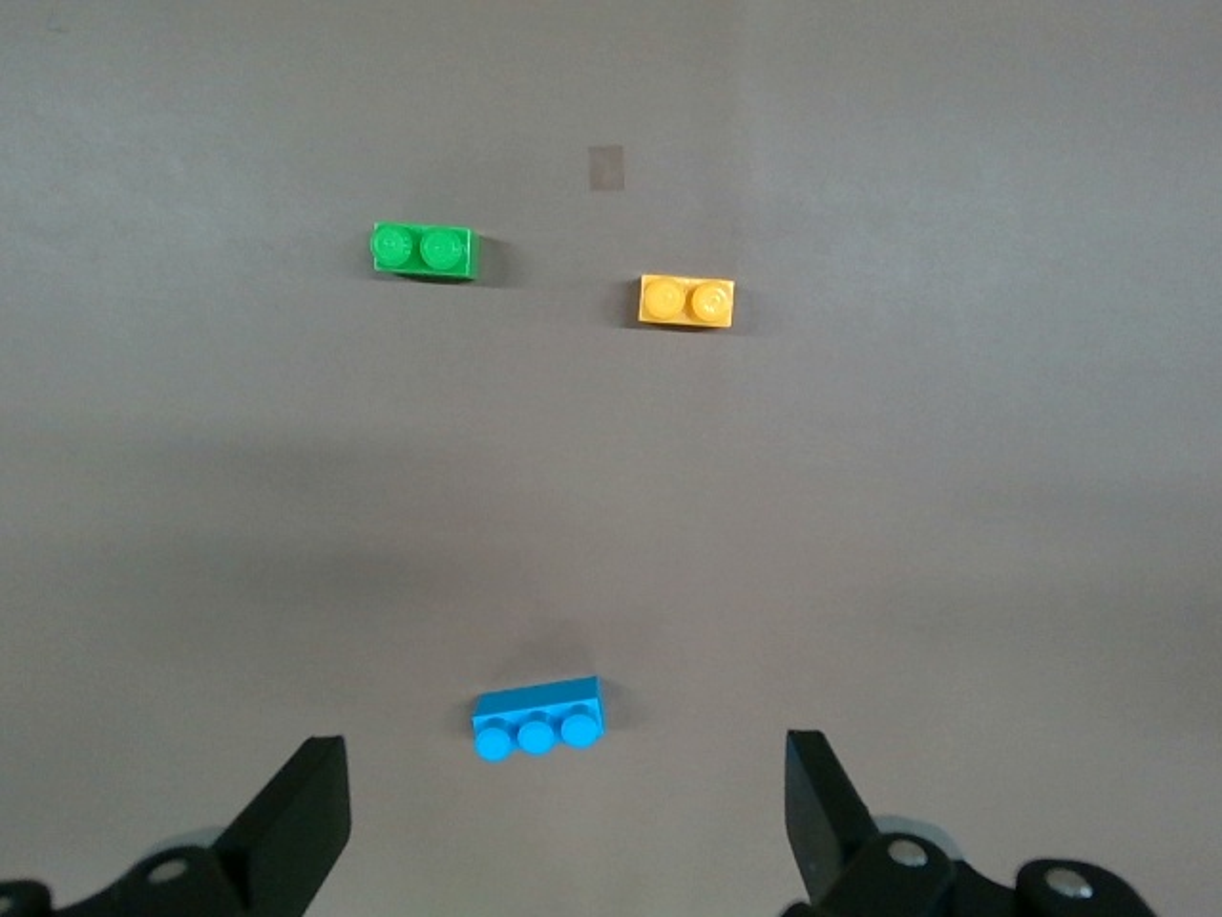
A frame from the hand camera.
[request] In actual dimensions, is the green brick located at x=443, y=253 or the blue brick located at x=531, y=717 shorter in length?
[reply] green brick
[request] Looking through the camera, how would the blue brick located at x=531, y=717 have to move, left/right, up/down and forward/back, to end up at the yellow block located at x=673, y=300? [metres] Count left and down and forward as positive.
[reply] (-0.101, -0.296, -0.059)
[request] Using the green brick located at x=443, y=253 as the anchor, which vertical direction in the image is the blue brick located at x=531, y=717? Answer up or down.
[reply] down
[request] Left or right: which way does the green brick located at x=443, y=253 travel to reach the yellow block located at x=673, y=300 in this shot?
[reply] right
